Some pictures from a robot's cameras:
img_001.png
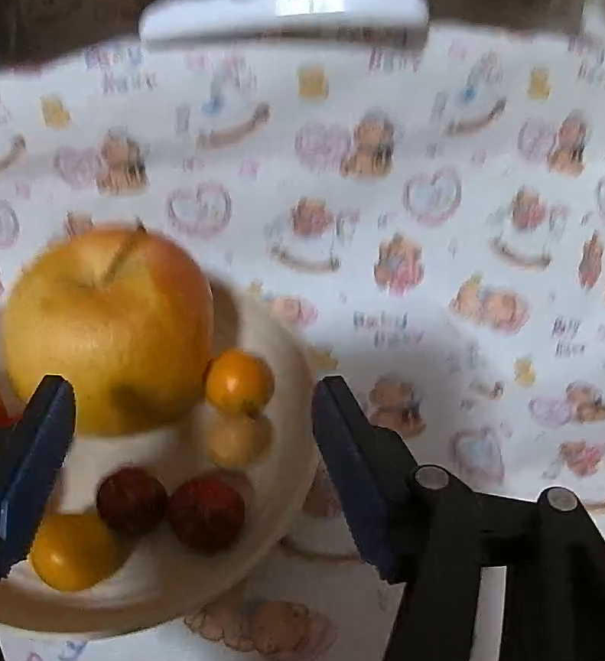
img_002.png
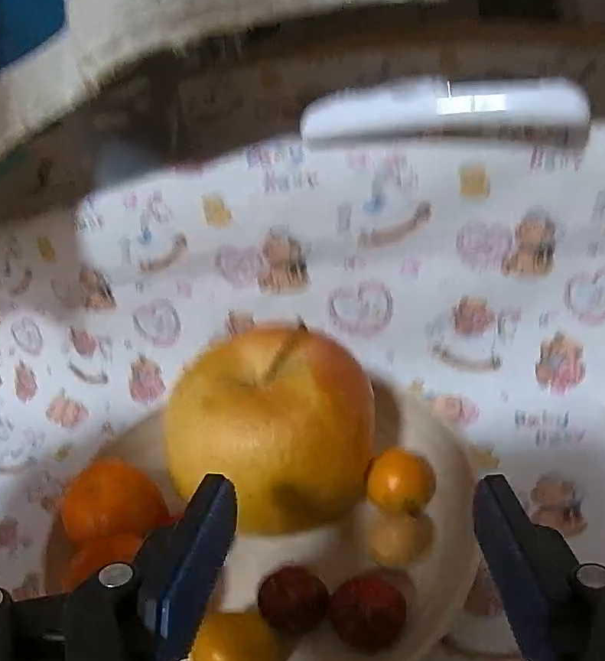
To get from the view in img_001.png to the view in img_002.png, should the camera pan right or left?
left
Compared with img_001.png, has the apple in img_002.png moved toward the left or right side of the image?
right
